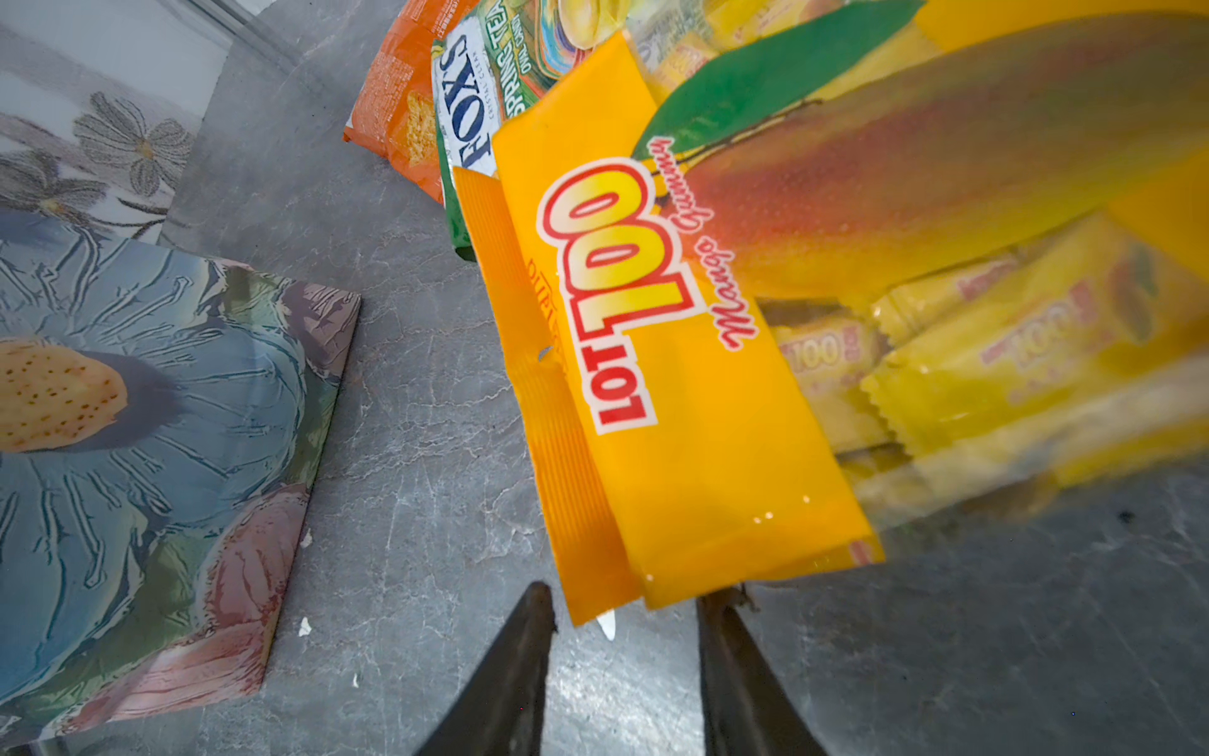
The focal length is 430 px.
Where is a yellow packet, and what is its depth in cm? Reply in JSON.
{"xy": [833, 348], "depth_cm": 7.8}
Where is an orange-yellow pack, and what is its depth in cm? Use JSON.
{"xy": [908, 137], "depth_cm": 8.2}
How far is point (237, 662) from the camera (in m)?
0.210
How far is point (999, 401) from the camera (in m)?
0.066
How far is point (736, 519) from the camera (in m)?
0.069
